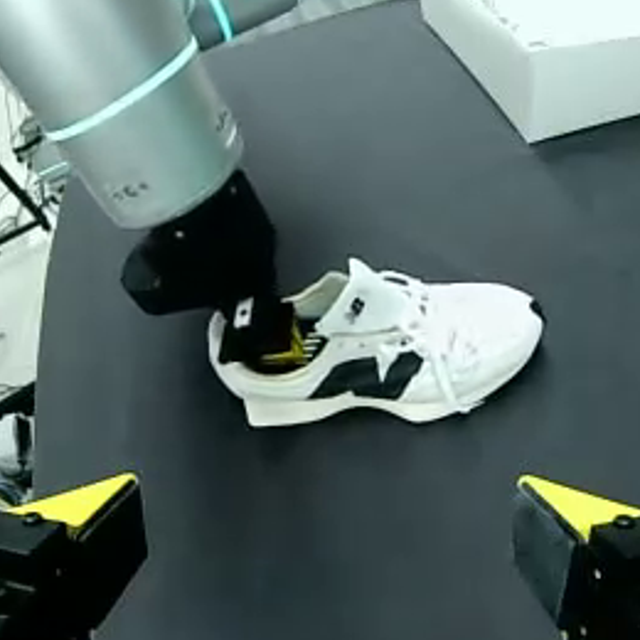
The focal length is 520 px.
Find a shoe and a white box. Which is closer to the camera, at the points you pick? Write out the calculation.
Shoe: at (417, 350), depth ≈ 41.8 cm
White box: at (584, 50), depth ≈ 48.3 cm
Compare the depths: 41.8 < 48.3
Answer: shoe
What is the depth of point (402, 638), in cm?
35.0
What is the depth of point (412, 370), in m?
0.42
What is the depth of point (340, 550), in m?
0.40
